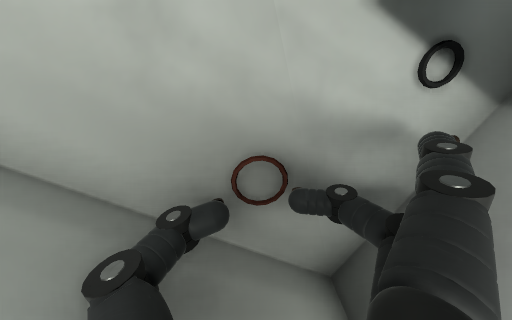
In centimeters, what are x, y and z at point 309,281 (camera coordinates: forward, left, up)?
(17.1, -4.8, -10.9)

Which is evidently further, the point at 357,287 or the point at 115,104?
the point at 357,287

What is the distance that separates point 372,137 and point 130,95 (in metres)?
0.157

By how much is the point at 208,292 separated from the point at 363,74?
0.166 m

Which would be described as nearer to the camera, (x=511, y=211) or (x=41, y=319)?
(x=41, y=319)

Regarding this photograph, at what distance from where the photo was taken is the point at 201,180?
138 mm

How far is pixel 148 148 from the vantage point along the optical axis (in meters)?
0.126

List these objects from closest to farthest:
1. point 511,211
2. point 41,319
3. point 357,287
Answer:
point 41,319 → point 511,211 → point 357,287

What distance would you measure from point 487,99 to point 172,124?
205 millimetres

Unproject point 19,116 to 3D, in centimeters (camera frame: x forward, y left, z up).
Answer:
(11.4, 14.1, 2.6)

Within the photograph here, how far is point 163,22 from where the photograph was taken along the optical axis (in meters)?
0.099

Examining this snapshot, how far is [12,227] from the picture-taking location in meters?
0.101

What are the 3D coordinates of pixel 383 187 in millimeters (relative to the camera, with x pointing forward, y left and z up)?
(149, -100, -21)

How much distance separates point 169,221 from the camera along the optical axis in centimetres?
10.2

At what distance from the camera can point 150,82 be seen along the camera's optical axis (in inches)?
4.35

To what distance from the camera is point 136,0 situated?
0.312ft

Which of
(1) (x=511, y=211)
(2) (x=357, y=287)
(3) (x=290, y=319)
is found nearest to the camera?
(1) (x=511, y=211)

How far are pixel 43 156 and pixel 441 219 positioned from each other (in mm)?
202

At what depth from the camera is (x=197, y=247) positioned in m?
0.145

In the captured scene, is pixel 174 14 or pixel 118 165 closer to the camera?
pixel 174 14

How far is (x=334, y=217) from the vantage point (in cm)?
10.5

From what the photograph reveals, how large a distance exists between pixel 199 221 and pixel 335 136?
10.2 cm
